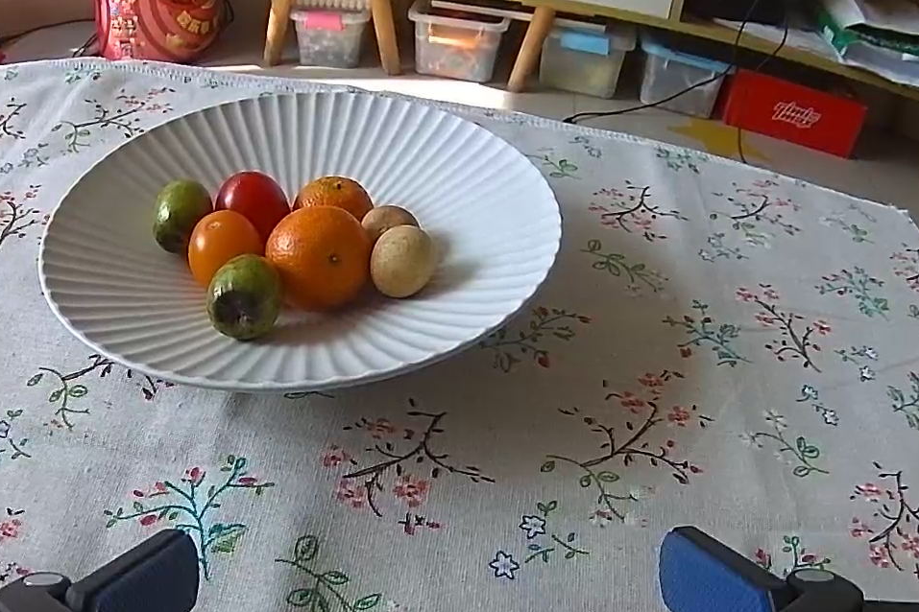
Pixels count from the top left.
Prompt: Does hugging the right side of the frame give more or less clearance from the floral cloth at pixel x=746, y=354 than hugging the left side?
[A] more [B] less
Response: B

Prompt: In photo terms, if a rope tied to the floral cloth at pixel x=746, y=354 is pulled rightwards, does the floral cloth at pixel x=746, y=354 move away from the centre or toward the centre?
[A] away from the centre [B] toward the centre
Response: A

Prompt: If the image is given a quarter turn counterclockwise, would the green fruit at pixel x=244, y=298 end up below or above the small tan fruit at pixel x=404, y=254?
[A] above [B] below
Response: B

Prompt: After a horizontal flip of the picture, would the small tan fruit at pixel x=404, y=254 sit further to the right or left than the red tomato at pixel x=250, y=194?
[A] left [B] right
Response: A

